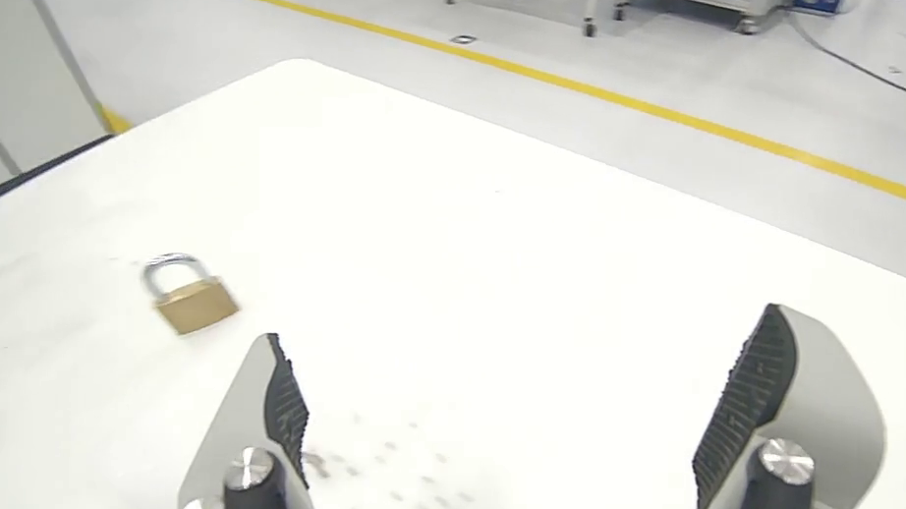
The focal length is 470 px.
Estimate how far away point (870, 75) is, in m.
2.27
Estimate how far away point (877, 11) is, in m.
2.90
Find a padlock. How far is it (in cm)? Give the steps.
Location: (198, 304)
Opposite edges: (155, 305), (212, 276)
Size in pixels = √((212 − 155)² + (305 − 276)²) = 64 px
Real size ≈ 4.3 cm
Distance = focal length × real size ÷ size in pixels = 470 × 4.3 ÷ 64 = 31.6 cm
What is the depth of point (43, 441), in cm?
27.6
